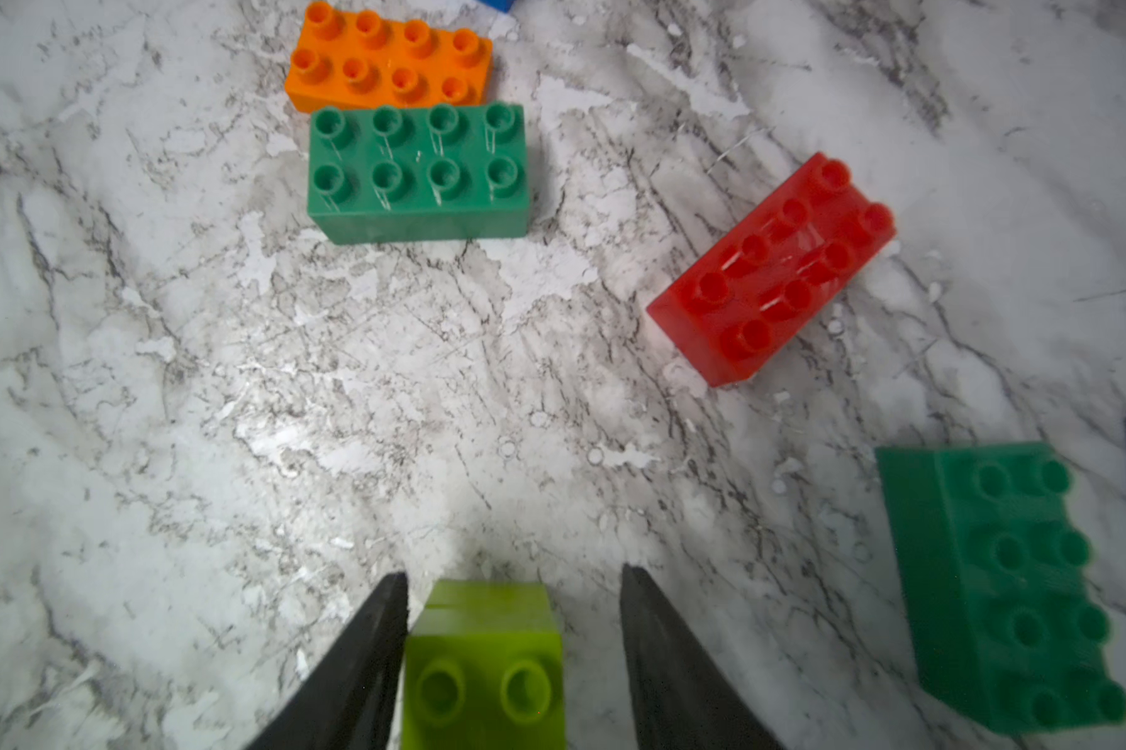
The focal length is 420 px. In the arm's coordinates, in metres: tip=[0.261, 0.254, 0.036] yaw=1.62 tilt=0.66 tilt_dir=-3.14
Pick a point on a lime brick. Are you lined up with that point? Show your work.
Lime brick: pixel (482, 646)
Going straight down, the gripper lands at: (514, 602)
Error right in the picture: about -0.006 m
Error up in the picture: about -0.003 m
Picture right, in the arm's axes = (cos(yaw), sin(yaw)) = (cos(1.62), sin(1.62)) = (-0.049, 0.999)
Picture up, in the arm's axes = (-sin(yaw), cos(yaw)) = (-0.999, -0.049)
Move = error right * picture right + error up * picture up = -0.006 * (-0.049, 0.999) + (-0.003) * (-0.999, -0.049) = (0.003, -0.006) m
New position = tip + move = (0.261, 0.254) + (0.003, -0.006) = (0.264, 0.248) m
Length of the move = sqrt(0.003^2 + (-0.006)^2) = 0.007 m
Lined up (within 0.02 m)? 0.007 < 0.02, so yes
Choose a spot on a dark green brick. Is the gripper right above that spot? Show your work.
Dark green brick: pixel (415, 175)
Going straight down, the gripper lands at: (514, 602)
Error right in the picture: about -0.030 m
Error up in the picture: about 0.106 m
Picture right, in the arm's axes = (cos(yaw), sin(yaw)) = (cos(1.62), sin(1.62)) = (-0.049, 0.999)
Picture up, in the arm's axes = (-sin(yaw), cos(yaw)) = (-0.999, -0.049)
Move = error right * picture right + error up * picture up = -0.030 * (-0.049, 0.999) + 0.106 * (-0.999, -0.049) = (-0.104, -0.035) m
New position = tip + move = (0.261, 0.254) + (-0.104, -0.035) = (0.157, 0.219) m
Length of the move = sqrt((-0.104)^2 + (-0.035)^2) = 0.110 m
Lined up (within 0.02 m)? 0.110 >= 0.02, so no
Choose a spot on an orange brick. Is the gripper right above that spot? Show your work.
Orange brick: pixel (365, 62)
Going straight down, the gripper lands at: (514, 602)
Error right in the picture: about -0.049 m
Error up in the picture: about 0.146 m
Picture right, in the arm's axes = (cos(yaw), sin(yaw)) = (cos(1.62), sin(1.62)) = (-0.049, 0.999)
Picture up, in the arm's axes = (-sin(yaw), cos(yaw)) = (-0.999, -0.049)
Move = error right * picture right + error up * picture up = -0.049 * (-0.049, 0.999) + 0.146 * (-0.999, -0.049) = (-0.143, -0.056) m
New position = tip + move = (0.261, 0.254) + (-0.143, -0.056) = (0.118, 0.198) m
Length of the move = sqrt((-0.143)^2 + (-0.056)^2) = 0.154 m
Lined up (within 0.02 m)? 0.154 >= 0.02, so no
